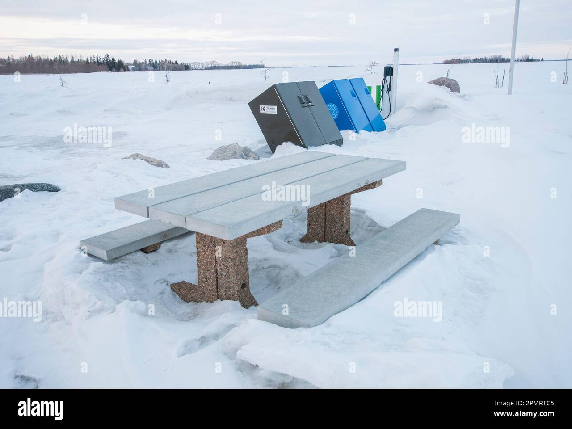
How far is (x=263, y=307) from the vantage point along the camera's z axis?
253 cm

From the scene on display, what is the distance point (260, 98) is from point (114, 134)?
3.91m

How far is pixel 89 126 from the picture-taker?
37.8 ft

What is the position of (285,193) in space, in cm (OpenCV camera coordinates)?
(0, -13, 303)

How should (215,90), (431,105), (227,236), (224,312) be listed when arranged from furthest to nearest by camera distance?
(215,90), (431,105), (224,312), (227,236)

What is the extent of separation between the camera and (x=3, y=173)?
6.45 m

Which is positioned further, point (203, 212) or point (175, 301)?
point (175, 301)

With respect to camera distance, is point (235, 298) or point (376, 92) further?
point (376, 92)

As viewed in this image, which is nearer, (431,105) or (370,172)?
(370,172)

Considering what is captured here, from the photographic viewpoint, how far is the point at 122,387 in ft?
7.51

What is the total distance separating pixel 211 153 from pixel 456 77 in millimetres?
24058

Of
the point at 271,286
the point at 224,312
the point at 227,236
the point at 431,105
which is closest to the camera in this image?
the point at 227,236

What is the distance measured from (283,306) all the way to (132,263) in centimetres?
147

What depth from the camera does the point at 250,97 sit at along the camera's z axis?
49.9 feet

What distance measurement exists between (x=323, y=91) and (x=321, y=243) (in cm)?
577

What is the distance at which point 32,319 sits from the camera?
2.95 m

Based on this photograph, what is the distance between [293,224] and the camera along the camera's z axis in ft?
15.4

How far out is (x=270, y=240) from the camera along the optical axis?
427 cm

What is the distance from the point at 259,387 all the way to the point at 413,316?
0.94m

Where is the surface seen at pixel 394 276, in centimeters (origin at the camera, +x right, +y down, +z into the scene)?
(68, 39, 306)

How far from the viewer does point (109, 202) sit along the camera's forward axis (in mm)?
5000

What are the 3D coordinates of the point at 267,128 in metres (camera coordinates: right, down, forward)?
(-0.31, -1.42, 8.03)

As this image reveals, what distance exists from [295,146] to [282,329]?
5575mm
